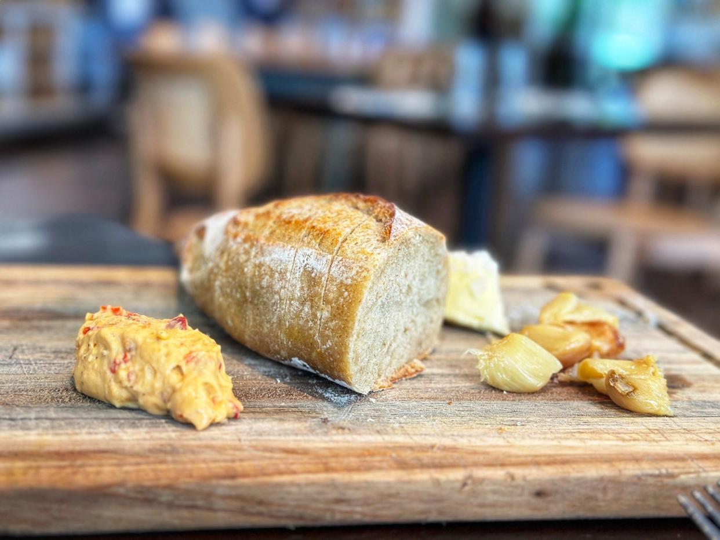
1. Tell me the width of the loaf of bread in the real world. Report lengths in cm. A rough figure will do. Format: JSON
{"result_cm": 6}
2. What would a ruler say the roasted garlic clove at column 516, row 364 is, lengthwise in cm? A rough figure will do. Format: JSON
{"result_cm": 3}
3. How wide does the roasted garlic clove at column 516, row 364 measure in cm? A rough figure will do. Format: JSON
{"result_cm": 2}
